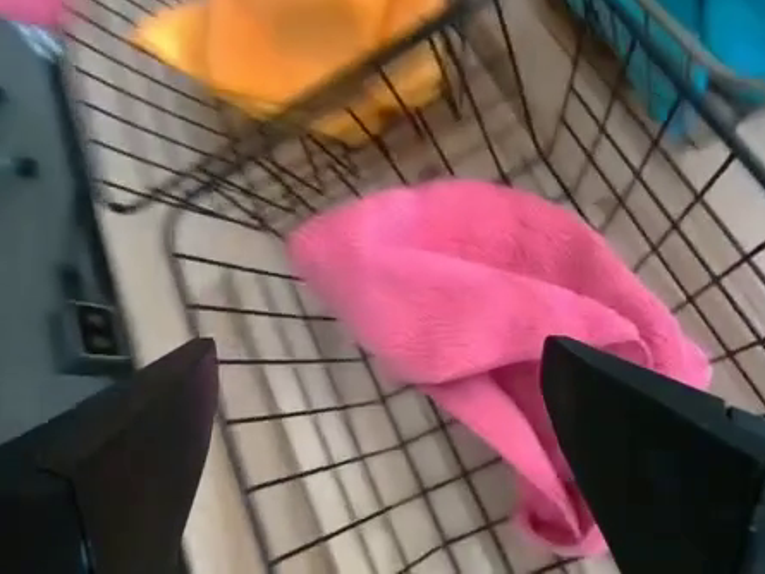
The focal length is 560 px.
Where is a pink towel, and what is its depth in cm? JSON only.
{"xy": [454, 267], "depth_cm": 27.3}
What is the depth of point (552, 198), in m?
0.328
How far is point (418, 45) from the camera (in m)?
0.250
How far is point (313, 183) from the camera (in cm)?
39.3
